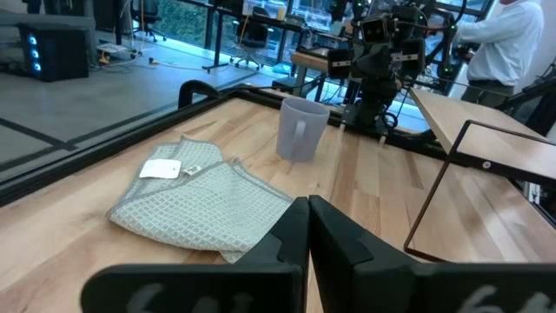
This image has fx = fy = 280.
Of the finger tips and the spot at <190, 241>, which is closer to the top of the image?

the finger tips

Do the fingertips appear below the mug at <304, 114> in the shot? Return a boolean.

true

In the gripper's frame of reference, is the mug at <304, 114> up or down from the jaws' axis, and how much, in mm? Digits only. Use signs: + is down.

+34

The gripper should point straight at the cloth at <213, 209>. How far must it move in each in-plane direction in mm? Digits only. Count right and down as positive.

[-87, +107]

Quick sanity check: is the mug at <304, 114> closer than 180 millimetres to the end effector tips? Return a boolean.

false

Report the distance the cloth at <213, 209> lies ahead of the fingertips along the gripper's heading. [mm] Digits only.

184

